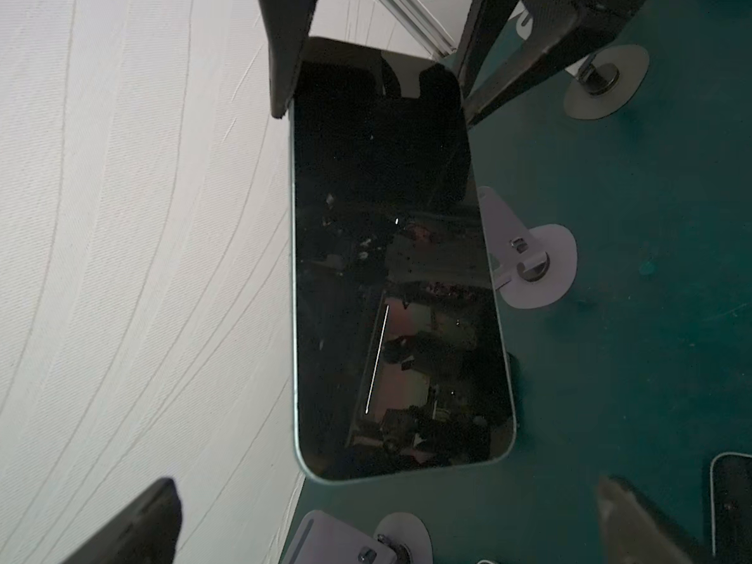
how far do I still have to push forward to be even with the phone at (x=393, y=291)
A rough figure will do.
Depth-wise, along the approach, the phone at (x=393, y=291) lies in front of the fingers by 5 cm.
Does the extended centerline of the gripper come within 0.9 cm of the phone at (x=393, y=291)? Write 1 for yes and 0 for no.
0
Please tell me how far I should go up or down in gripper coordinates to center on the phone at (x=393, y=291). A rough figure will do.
For the arm to point straight at the phone at (x=393, y=291), its up/down shift in gripper coordinates is 2 cm up.
